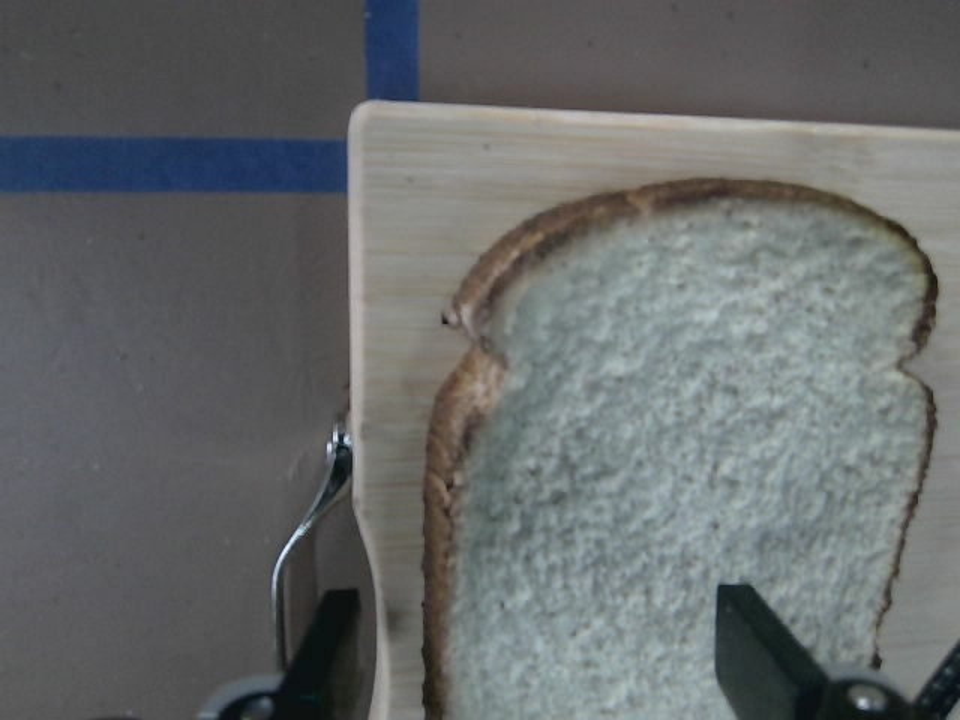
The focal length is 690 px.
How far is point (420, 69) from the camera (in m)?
0.131
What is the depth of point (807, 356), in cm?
13.8
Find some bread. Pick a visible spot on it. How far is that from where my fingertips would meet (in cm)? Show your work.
Where the fingertips would meet: pixel (535, 616), depth: about 16.0 cm
Bread: pixel (681, 408), depth: about 13.7 cm
Ahead = object depth - fingertip depth = 13.7 - 16.0 = -2.3 cm
Right of the fingertips: about 2.7 cm
Down from the fingertips: about -5.0 cm
Total distance = sqrt(ahead^2 + right^2 + down^2) = sqrt((-2.3)^2 + 2.7^2 + (-5.0)^2) = 6.1 cm
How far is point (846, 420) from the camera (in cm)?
14.3
